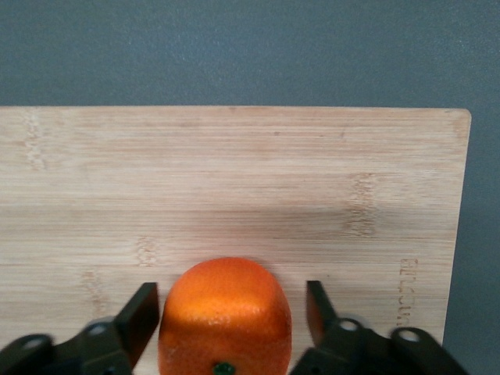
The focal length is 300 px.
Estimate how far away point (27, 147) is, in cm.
16.7
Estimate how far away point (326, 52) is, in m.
0.167
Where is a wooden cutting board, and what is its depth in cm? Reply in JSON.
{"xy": [234, 172], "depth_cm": 16.8}
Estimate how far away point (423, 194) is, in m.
0.168
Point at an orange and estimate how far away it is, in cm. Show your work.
Pixel: (225, 312)
Endpoints: (162, 316), (291, 316)
Span in the image = 291 - 162 = 129 px
Actual span ≈ 6.0 cm
Distance from the camera = focal length · actual span / span in the image = 300 · 6.0 / 129 = 14.0 cm
